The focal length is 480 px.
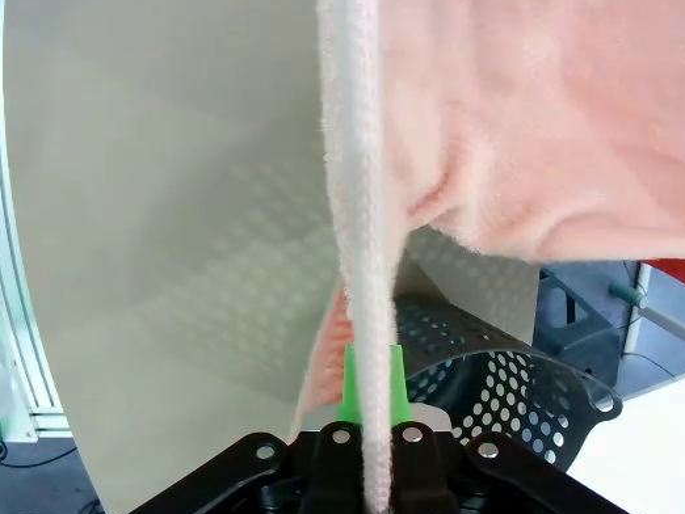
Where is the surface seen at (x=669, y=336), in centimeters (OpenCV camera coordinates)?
(157.4, 38.6, 188.6)

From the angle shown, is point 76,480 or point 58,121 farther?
point 76,480

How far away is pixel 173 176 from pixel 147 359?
0.205 meters

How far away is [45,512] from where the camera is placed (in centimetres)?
152.2

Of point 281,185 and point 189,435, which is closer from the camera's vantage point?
point 281,185

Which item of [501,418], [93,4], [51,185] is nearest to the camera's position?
[93,4]

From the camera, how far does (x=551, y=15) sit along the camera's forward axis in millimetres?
364

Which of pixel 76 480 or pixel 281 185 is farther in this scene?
pixel 76 480

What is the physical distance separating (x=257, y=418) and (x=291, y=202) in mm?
260

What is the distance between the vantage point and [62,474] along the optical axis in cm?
149.4

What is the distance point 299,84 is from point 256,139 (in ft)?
0.225

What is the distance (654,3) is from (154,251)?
1.810ft

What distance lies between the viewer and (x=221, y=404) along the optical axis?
521 millimetres

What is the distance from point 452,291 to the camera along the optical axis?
541 millimetres

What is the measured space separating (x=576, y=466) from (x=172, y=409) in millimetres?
659

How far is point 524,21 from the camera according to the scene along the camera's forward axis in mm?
364

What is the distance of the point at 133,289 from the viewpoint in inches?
18.30

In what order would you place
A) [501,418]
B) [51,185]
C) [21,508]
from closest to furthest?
[51,185] < [501,418] < [21,508]

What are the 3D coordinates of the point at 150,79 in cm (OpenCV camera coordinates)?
(-18.6, -17.1, 41.1)

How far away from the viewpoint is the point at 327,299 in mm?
510

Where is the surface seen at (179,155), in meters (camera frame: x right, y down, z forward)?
(-0.160, -0.099, 0.438)

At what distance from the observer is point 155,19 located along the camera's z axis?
0.394 m

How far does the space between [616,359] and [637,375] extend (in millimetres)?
879
